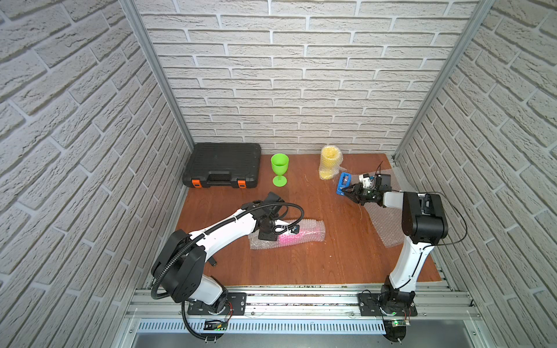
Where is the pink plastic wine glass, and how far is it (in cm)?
(303, 235), 82.8 cm
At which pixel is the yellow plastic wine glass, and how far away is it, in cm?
(330, 154), 105.3 cm
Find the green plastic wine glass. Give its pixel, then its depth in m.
(279, 162), 1.033 m
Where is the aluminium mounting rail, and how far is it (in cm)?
(277, 308), 74.9 cm
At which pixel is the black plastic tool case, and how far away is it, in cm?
(213, 164), 110.5 cm
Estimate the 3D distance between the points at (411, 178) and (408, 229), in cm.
67.1
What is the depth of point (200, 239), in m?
0.466
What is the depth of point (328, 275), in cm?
82.5
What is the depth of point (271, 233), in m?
0.759
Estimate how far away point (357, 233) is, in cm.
93.1
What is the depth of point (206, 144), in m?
1.185
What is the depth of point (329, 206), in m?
1.016
